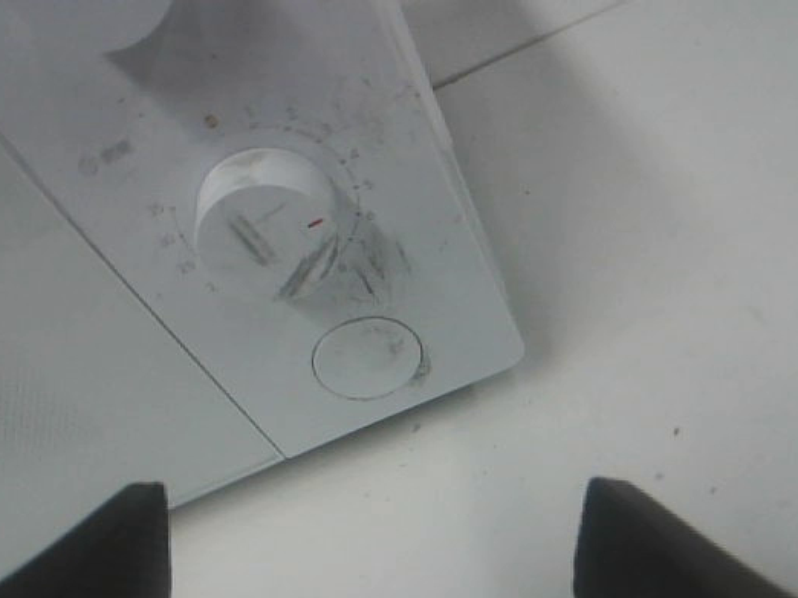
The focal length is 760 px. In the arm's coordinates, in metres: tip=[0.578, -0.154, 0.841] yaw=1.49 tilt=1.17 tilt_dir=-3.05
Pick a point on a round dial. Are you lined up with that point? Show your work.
Round dial: at (271, 210)
Spot straight below the gripper: below the picture
Offset right in the picture ≈ -0.021 m
Offset up in the picture ≈ 0.089 m
Picture right, in the arm's axes = (cos(yaw), sin(yaw)) = (cos(1.49), sin(1.49)) = (0.081, 0.997)
Picture up, in the arm's axes = (-sin(yaw), cos(yaw)) = (-0.997, 0.081)
Move = offset right × picture right + offset up × picture up = -0.021 × (0.081, 0.997) + 0.089 × (-0.997, 0.081) = (-0.090, -0.014) m
Target = tip + move = (0.578, -0.154) + (-0.090, -0.014) = (0.488, -0.168) m
Length of the move = √((-0.090)² + (-0.014)²) = 0.091 m
Lined up (within 0.02 m)? 0.091 ≥ 0.02, so no
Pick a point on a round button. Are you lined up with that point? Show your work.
Round button: at (366, 358)
Spot straight below the gripper: below the picture
Offset right in the picture ≈ -0.025 m
Offset up in the picture ≈ 0.102 m
Picture right, in the arm's axes = (cos(yaw), sin(yaw)) = (cos(1.49), sin(1.49)) = (0.081, 0.997)
Picture up, in the arm's axes = (-sin(yaw), cos(yaw)) = (-0.997, 0.081)
Move = offset right × picture right + offset up × picture up = -0.025 × (0.081, 0.997) + 0.102 × (-0.997, 0.081) = (-0.104, -0.017) m
Target = tip + move = (0.578, -0.154) + (-0.104, -0.017) = (0.474, -0.171) m
Length of the move = √((-0.104)² + (-0.017)²) = 0.105 m
Lined up (within 0.02 m)? 0.105 ≥ 0.02, so no
